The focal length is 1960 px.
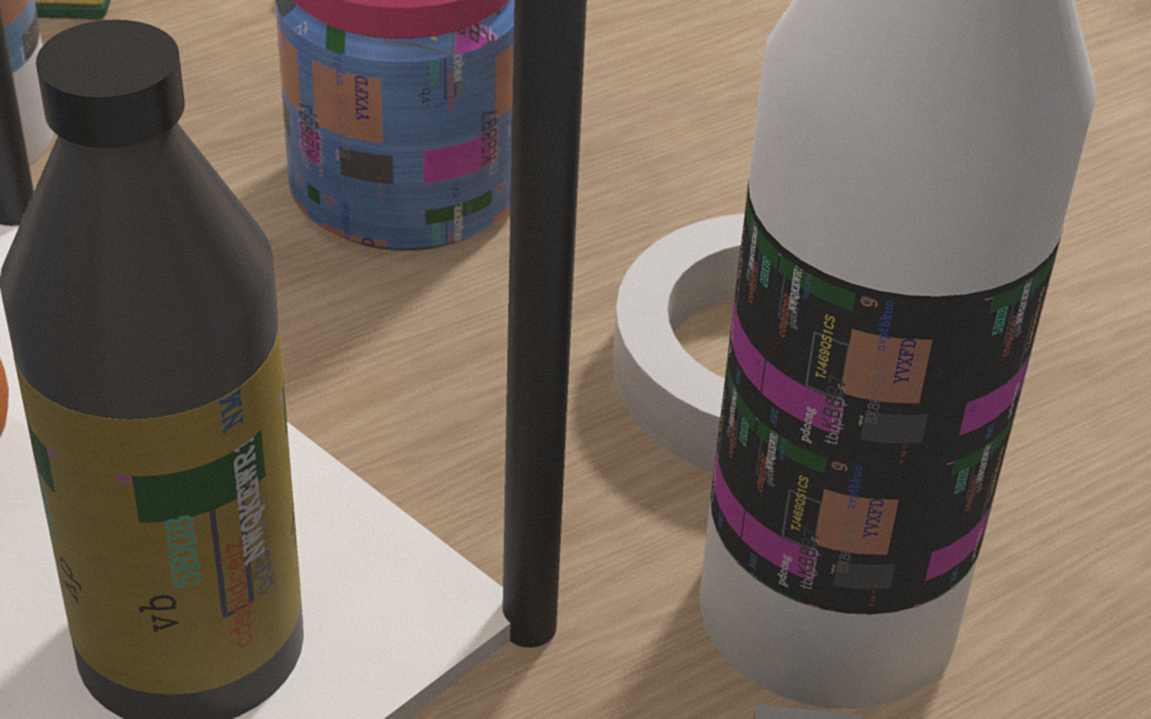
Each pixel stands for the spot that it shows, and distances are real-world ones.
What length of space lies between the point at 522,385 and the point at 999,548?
0.599 feet

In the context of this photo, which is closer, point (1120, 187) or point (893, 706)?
point (893, 706)

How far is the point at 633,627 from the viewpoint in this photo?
566 mm

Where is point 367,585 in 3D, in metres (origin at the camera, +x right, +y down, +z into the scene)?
(-0.060, 0.065, 0.563)

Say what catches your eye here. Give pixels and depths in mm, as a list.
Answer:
- bottle [153, 392]: 442 mm

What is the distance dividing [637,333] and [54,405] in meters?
0.23

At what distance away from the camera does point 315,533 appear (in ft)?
1.89

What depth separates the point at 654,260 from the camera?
25.75 inches

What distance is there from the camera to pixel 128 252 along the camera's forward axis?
1.403 ft

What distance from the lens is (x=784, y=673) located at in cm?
54.3

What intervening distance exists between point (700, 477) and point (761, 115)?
183 millimetres

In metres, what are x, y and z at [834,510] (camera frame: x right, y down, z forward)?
(0.065, 0.038, 0.496)

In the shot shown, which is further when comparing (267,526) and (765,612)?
(765,612)

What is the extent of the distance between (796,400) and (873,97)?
89 millimetres

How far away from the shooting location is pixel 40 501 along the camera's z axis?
582 mm

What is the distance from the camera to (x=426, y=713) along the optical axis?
1.773ft

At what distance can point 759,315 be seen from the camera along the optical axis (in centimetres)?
47.9

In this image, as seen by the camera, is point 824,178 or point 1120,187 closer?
point 824,178
